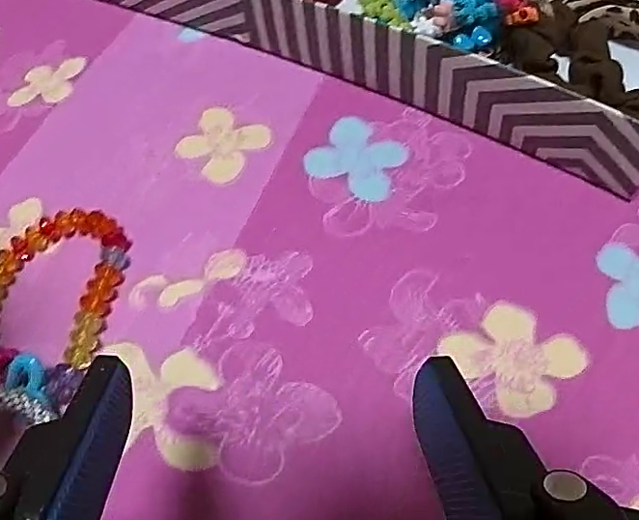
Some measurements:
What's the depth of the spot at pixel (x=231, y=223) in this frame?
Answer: Approx. 20.9 centimetres.
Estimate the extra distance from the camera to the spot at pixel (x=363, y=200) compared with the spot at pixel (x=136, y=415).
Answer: Approx. 4.3 centimetres.
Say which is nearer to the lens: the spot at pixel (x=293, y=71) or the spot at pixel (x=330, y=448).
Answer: The spot at pixel (x=330, y=448).
